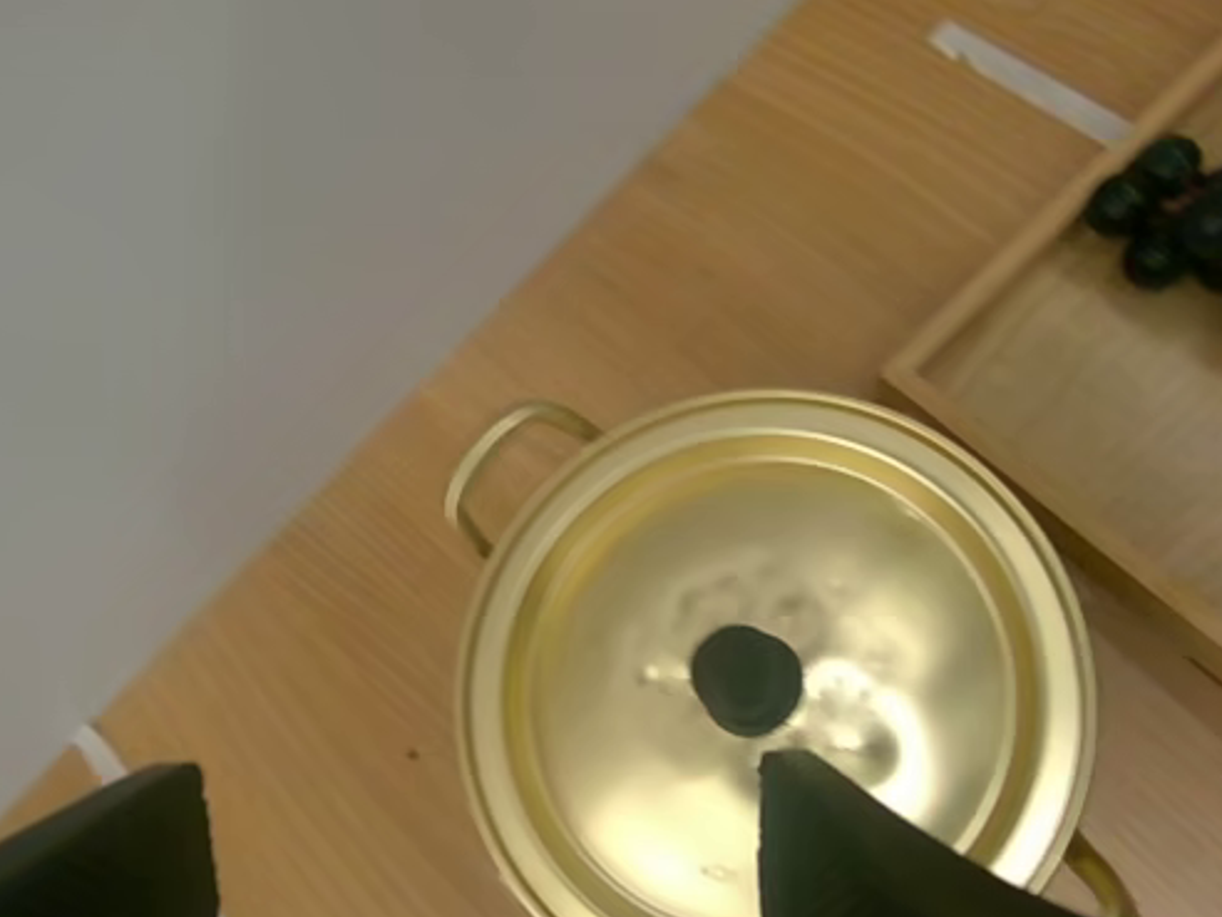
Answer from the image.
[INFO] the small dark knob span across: 29 mm
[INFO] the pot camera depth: 268 mm
